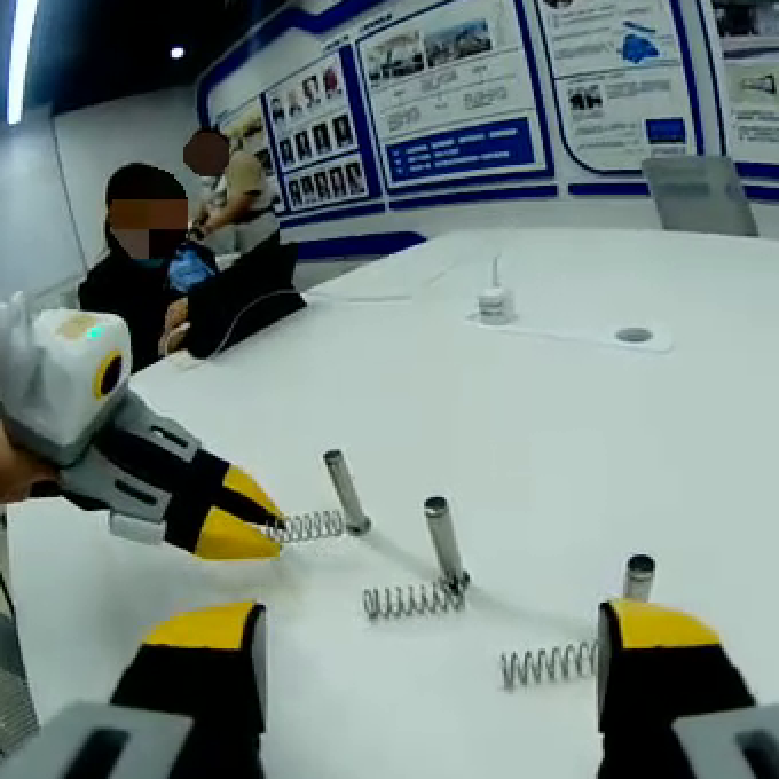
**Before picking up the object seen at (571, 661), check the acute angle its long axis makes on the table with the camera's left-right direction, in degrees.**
5

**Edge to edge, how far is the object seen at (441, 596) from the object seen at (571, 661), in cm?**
4.2

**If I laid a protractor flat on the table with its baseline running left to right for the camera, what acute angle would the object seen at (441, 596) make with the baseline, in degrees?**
3

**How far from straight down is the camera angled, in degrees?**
65

